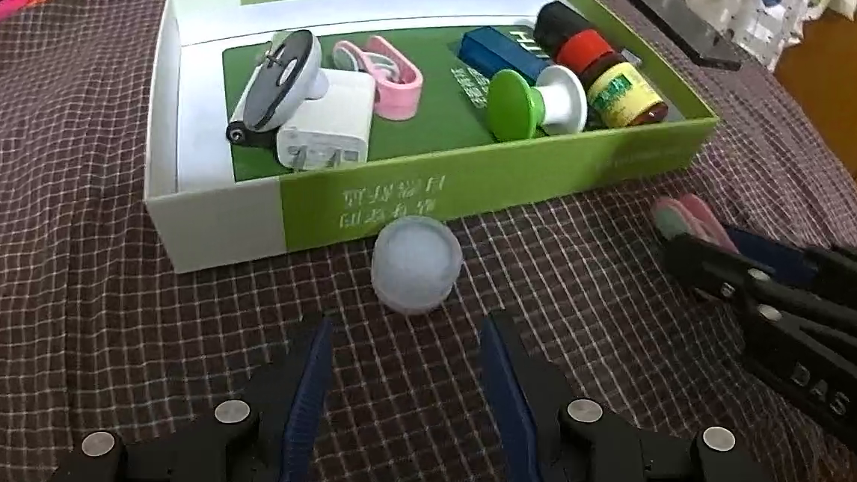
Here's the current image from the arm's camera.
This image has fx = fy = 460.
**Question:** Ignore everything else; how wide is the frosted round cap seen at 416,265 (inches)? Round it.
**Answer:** Approx. 1 in

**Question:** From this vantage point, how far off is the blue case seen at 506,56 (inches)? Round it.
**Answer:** Approx. 8 in

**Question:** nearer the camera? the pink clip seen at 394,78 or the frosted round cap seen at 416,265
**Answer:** The frosted round cap

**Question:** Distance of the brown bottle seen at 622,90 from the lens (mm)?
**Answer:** Approx. 187 mm

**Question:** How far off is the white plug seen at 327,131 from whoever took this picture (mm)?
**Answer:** Approx. 156 mm

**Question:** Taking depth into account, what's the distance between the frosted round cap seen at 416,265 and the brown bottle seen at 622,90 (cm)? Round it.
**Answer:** Approx. 13 cm

